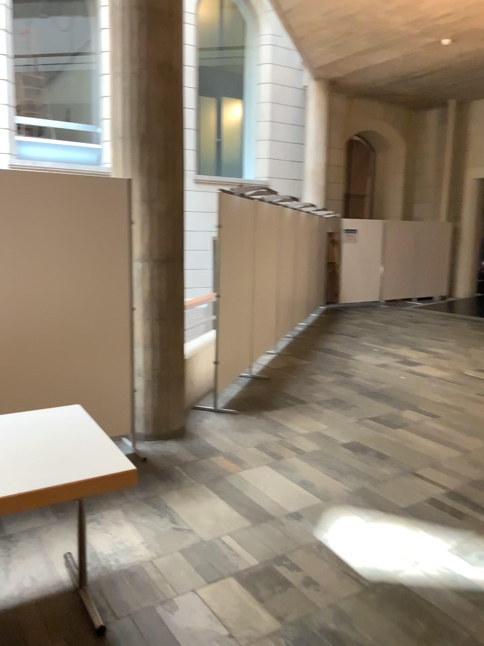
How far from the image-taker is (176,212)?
3945 millimetres

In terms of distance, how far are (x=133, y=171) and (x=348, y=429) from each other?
2.62 metres

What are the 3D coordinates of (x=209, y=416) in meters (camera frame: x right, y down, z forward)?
(-0.28, 0.87, 4.66)

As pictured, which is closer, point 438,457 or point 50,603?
point 50,603

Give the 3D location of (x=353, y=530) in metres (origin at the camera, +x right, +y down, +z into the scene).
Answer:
(0.61, 1.16, 2.90)

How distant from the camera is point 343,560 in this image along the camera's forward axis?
8.59ft

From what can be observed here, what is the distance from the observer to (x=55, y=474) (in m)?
1.87

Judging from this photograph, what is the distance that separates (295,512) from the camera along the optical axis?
121 inches

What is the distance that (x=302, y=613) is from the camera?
225 centimetres

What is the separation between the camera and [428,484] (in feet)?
11.4

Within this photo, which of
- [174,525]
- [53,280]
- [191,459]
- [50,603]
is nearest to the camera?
[50,603]

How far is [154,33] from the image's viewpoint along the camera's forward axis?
12.2 feet

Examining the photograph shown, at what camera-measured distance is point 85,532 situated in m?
2.84

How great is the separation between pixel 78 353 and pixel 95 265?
60cm

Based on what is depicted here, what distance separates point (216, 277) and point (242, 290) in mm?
427

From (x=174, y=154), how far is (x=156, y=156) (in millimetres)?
132

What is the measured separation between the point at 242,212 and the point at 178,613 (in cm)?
338

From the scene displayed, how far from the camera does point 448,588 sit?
2.43 m

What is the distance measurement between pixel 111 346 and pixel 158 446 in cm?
84

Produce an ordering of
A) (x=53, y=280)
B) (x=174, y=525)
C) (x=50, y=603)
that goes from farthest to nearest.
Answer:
(x=53, y=280) → (x=174, y=525) → (x=50, y=603)

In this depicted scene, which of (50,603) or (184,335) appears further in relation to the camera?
(184,335)

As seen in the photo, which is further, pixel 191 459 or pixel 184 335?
pixel 184 335

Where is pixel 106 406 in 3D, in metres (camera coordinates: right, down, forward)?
(-0.95, 0.64, 3.78)
